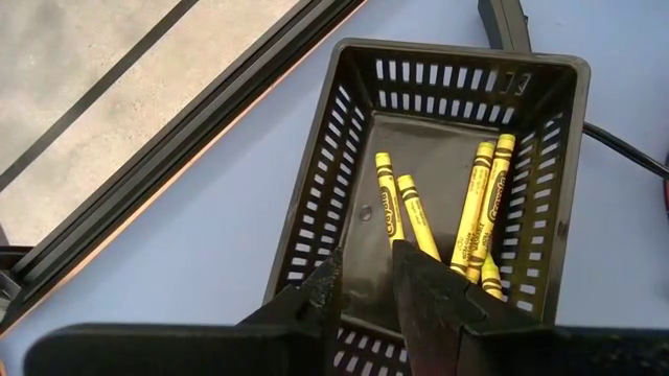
Kindly provide the distance between the dark slotted basket near (460, 52) and pixel (488, 237). I need it in cm. Round it. Digits only. 9
If you measured from the camera, would pixel (397, 110) or the dark slotted basket near (460, 52) be closer? dark slotted basket near (460, 52)
Tell me the distance between the camera and pixel (439, 202). I need it in cm. Round it. Digits only. 19
